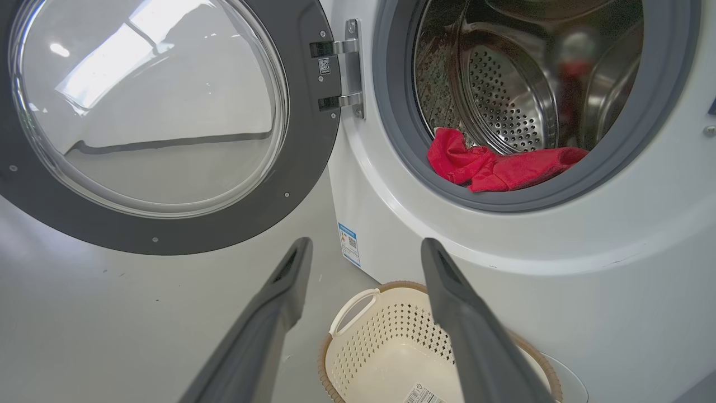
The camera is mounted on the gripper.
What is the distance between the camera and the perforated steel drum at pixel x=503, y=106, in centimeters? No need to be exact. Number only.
60
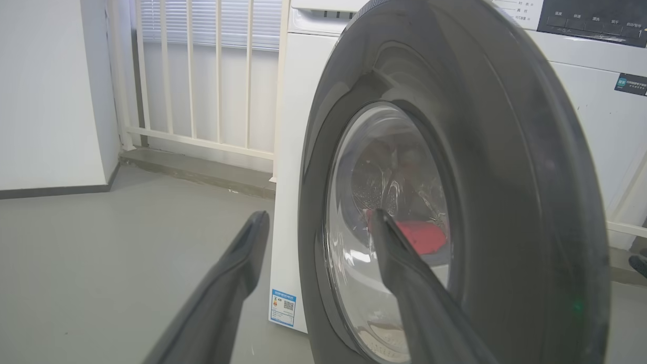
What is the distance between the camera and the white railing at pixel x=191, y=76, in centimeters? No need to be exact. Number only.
147
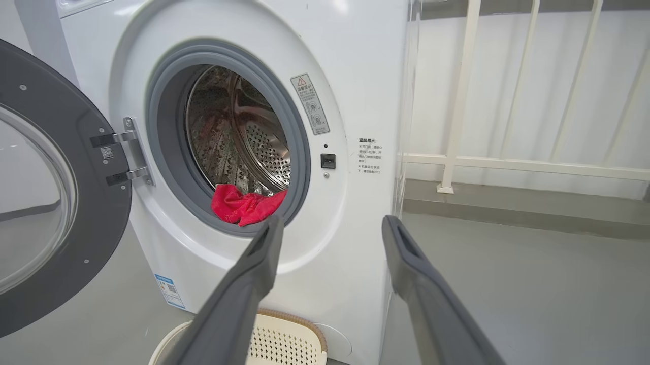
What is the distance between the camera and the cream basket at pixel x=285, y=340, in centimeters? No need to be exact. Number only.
52
